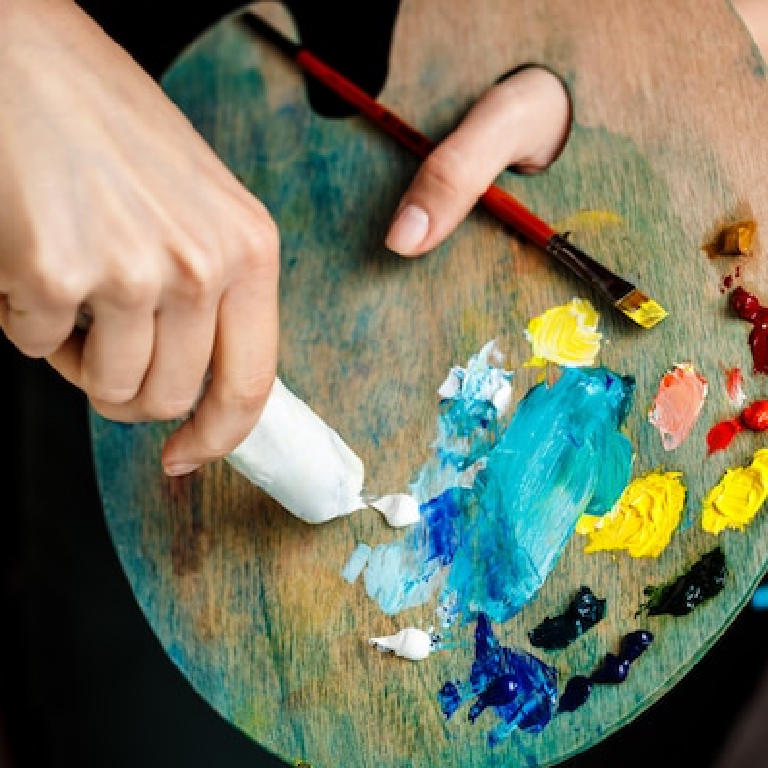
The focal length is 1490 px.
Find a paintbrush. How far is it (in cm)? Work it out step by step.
Position in the image: (492, 194)
Edge pixels: (244, 12), (658, 322)
Apparent size = sqrt((658 - 244)^2 + (322 - 12)^2) = 517 px
Physical size: about 17.5 cm
Depth = focal length * physical size / apparent size = 1490 * 17.5 / 517 = 50.4 cm
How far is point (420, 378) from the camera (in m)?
0.514
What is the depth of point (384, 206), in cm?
53.5
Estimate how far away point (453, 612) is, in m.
0.494
